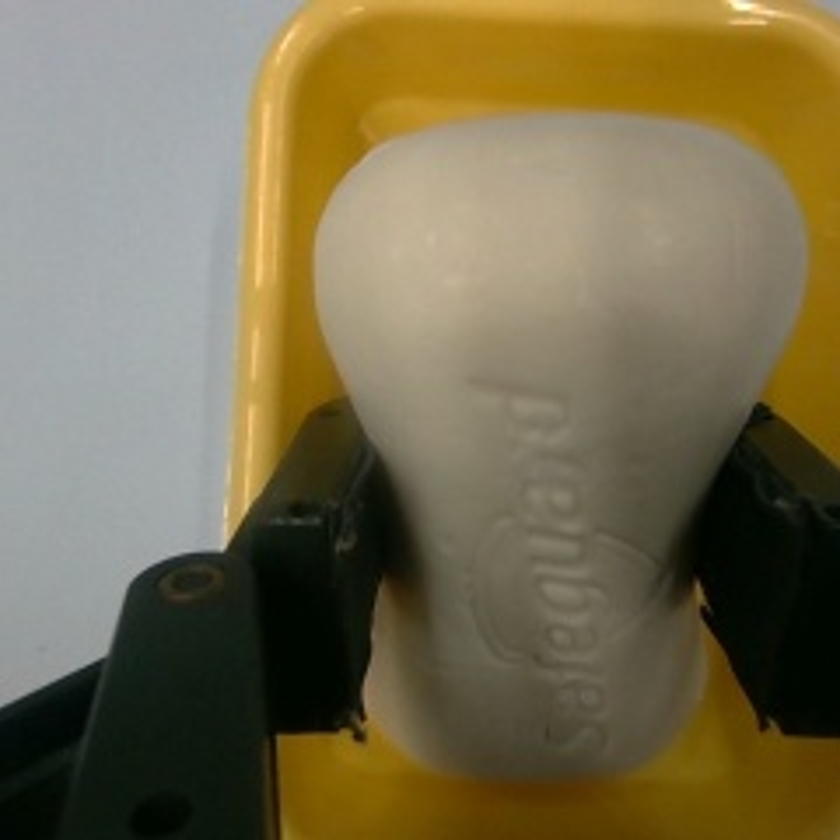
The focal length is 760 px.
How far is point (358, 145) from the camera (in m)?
0.122
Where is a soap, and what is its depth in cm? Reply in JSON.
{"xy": [561, 253], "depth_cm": 6.3}
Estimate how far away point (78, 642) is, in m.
0.138
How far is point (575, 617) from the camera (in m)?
0.076
